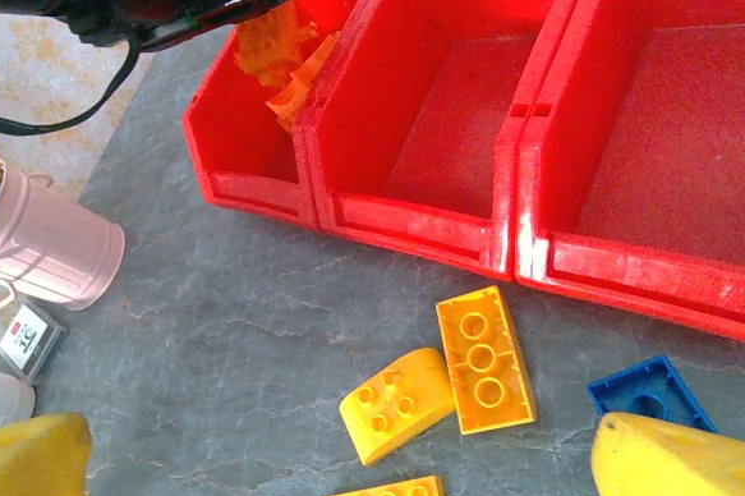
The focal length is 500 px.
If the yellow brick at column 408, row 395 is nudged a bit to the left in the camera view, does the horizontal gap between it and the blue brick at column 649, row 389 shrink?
no

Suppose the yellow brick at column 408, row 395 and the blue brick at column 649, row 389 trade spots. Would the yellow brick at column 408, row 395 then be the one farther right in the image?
yes

